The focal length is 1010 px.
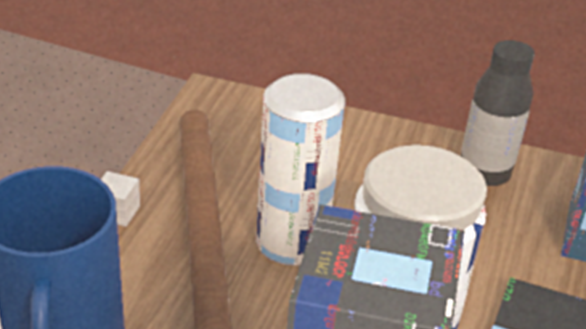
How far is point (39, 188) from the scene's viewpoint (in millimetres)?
630

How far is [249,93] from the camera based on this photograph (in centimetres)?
90.7

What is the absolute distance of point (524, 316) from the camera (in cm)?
68.9

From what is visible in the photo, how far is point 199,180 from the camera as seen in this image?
763 millimetres

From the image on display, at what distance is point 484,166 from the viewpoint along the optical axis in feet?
2.656

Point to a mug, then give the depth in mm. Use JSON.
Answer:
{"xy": [53, 278], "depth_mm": 570}

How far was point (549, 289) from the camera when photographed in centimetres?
71.3

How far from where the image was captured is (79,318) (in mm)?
597

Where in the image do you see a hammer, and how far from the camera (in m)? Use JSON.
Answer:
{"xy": [214, 296], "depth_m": 0.665}
